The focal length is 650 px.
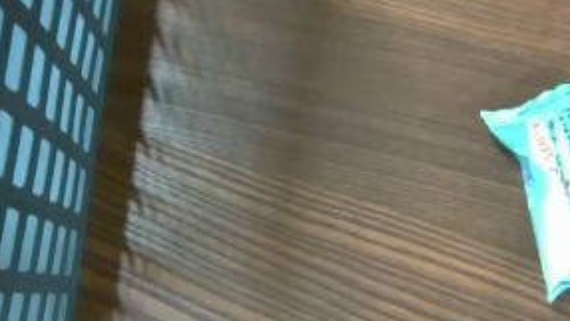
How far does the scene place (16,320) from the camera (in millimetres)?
297

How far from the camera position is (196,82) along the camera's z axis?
437 mm

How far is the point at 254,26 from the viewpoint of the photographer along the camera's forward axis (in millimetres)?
443

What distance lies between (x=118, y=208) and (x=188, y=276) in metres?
0.065

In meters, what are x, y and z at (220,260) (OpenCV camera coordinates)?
(-0.041, 0.064, 0.407)

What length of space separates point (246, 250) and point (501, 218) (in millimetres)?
159

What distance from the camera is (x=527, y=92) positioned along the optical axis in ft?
1.364

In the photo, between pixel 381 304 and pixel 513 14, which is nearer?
pixel 381 304

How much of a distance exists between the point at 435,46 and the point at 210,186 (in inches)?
6.74

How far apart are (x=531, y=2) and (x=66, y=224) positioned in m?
0.321

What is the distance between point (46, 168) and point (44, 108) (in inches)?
1.20

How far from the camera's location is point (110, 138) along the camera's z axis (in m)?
0.432

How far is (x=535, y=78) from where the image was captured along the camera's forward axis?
0.418 meters

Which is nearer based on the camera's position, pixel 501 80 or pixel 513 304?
pixel 513 304

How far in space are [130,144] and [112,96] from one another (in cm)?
3.6

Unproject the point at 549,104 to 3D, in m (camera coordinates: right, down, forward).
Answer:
(0.150, -0.031, 0.377)

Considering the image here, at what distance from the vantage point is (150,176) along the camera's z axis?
42.4 centimetres

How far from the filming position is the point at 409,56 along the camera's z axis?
42.8 centimetres

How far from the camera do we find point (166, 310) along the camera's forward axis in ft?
1.321

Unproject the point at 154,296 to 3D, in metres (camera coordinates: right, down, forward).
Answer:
(-0.083, 0.087, 0.405)
